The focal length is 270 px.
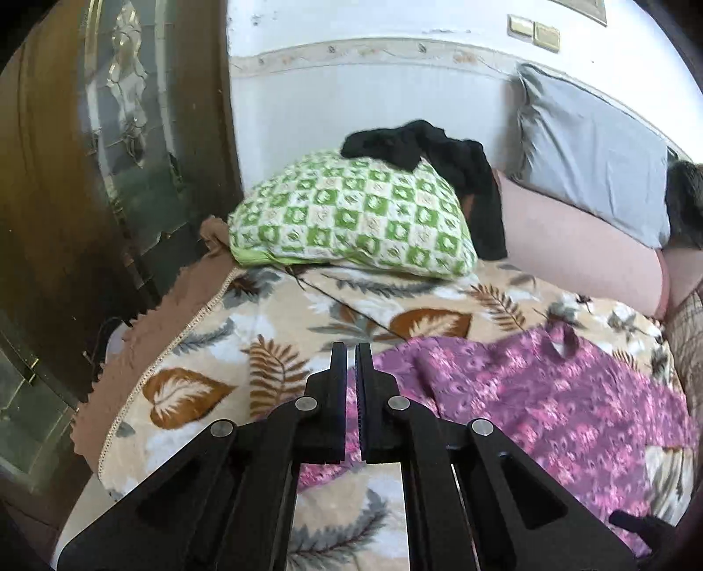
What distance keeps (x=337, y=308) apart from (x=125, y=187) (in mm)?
736

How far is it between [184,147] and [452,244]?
0.889 meters

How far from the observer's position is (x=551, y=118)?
46.1 centimetres

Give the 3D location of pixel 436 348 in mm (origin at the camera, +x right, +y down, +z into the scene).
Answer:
(139, 95, 404)

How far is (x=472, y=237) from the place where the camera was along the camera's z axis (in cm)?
57.8

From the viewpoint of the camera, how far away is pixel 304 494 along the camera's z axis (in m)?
0.238

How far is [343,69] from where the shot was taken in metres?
0.677

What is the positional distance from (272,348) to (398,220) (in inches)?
12.36

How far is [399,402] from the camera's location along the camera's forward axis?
0.076 metres

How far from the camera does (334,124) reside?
809 mm

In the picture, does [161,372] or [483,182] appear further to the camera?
[483,182]

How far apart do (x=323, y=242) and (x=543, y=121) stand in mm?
670

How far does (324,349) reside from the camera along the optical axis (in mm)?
427

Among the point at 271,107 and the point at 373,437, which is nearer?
the point at 373,437

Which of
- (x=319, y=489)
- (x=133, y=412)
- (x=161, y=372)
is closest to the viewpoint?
(x=319, y=489)

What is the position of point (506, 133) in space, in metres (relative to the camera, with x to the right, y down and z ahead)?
(0.485, -0.472, 0.624)

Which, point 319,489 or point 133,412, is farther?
point 133,412

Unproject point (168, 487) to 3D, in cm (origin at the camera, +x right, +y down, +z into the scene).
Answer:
(-4.4, 4.8, 4.1)

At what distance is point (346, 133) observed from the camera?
814mm

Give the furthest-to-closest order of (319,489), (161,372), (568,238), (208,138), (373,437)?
(208,138) > (568,238) > (161,372) > (319,489) > (373,437)

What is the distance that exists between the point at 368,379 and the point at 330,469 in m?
0.249

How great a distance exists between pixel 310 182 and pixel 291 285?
21.3 cm

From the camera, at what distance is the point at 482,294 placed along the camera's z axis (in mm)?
545
